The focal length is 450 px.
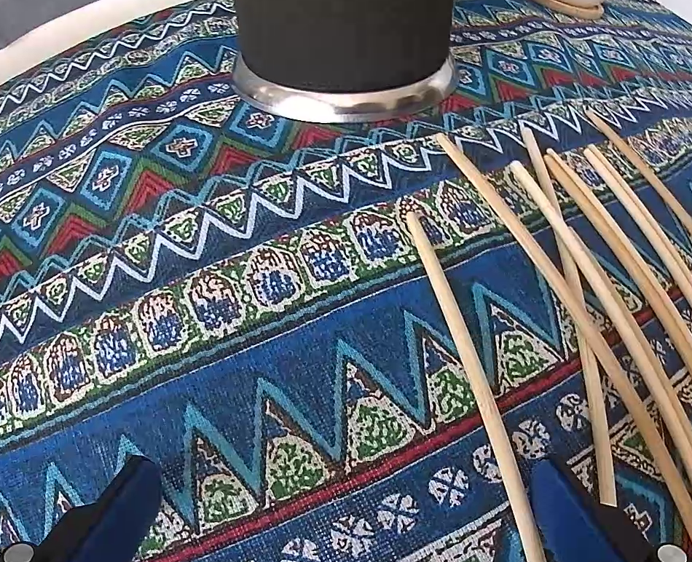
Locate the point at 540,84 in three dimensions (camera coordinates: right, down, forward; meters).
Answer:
(0.108, -0.113, 0.218)

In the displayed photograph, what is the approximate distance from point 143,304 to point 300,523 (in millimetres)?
86

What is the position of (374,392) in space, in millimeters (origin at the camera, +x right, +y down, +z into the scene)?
(8, 31, 122)

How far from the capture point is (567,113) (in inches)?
7.96

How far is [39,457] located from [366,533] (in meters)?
0.103

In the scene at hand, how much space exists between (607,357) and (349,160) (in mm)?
119

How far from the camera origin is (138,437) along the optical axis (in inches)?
4.49

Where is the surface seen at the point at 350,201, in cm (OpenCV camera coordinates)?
(0.2, -2.9, 16.3)

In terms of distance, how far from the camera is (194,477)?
10.8cm

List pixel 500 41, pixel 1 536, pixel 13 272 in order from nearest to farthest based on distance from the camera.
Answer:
pixel 1 536, pixel 13 272, pixel 500 41

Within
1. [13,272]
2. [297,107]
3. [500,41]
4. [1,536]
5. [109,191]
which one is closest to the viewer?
[1,536]

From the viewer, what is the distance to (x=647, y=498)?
0.101 m

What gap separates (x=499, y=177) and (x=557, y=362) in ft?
0.265

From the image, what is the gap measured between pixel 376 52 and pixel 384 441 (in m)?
0.152

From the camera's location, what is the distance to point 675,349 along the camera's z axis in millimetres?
130

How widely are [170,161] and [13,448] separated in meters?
0.129

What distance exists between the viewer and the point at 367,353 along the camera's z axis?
0.423ft

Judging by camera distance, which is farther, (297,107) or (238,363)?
(297,107)

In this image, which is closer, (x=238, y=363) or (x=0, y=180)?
(x=238, y=363)

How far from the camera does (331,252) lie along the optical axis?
0.149m

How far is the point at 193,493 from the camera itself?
0.106 m

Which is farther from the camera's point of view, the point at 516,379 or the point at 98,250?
the point at 98,250

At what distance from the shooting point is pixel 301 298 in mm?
139
